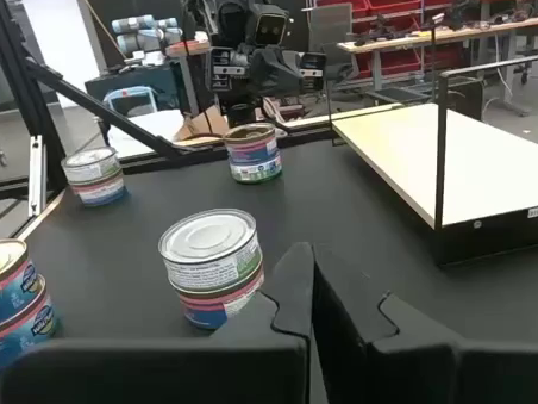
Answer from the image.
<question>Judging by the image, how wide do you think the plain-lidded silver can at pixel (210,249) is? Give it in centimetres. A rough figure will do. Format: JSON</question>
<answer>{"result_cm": 8}</answer>
